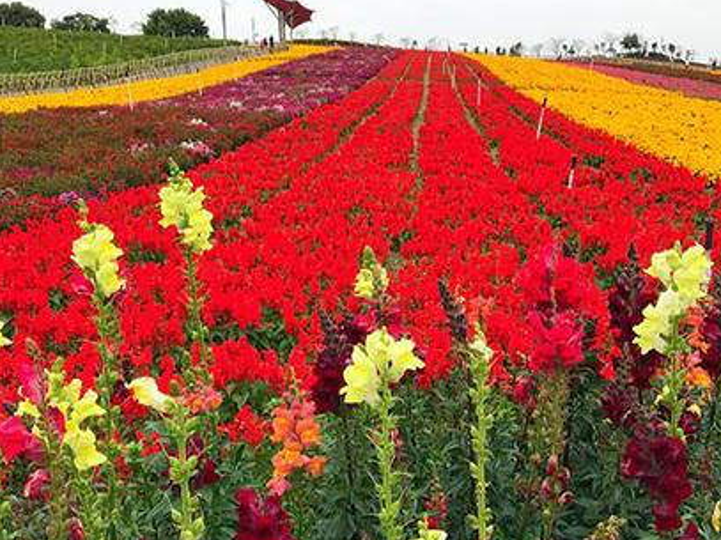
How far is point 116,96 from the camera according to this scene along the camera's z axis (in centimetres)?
3193

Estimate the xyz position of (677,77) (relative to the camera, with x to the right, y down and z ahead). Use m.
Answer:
(20.97, -12.78, 47.45)

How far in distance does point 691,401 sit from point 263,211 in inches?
302

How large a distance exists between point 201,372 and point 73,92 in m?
36.7

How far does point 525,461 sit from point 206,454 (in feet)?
4.46

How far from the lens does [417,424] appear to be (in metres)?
3.74

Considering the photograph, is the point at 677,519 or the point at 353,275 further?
the point at 353,275

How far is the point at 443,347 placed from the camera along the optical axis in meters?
4.67

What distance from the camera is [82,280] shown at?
292 cm

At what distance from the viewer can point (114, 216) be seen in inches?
369

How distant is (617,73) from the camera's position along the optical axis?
49717 millimetres

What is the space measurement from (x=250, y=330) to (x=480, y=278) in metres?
2.29

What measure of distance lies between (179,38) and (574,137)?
6029 centimetres

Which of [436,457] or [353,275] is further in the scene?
[353,275]

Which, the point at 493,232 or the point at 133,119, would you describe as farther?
the point at 133,119

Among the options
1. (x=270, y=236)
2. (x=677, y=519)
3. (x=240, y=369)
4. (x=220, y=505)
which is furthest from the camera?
(x=270, y=236)

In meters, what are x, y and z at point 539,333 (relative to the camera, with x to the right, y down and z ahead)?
(0.62, 0.22, 2.51)

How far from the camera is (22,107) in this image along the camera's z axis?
1049 inches

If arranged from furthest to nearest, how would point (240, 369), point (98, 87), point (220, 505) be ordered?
point (98, 87), point (240, 369), point (220, 505)

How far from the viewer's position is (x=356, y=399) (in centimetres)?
206

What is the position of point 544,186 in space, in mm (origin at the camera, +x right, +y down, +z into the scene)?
(2980, -1348, 11622)

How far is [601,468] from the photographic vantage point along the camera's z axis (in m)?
3.21

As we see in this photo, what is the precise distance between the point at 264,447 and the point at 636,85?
39.4 metres
